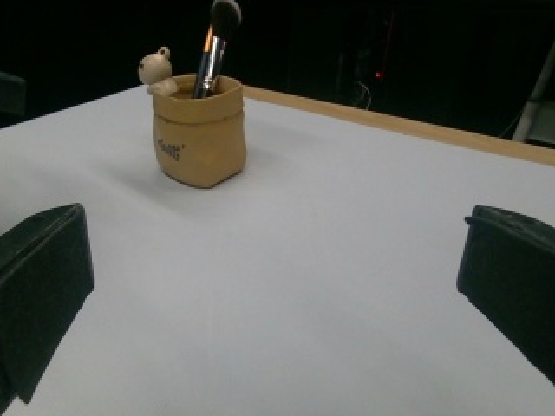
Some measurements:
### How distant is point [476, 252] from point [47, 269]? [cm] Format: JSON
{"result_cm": 8.6}

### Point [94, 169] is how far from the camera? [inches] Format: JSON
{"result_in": 13.6}

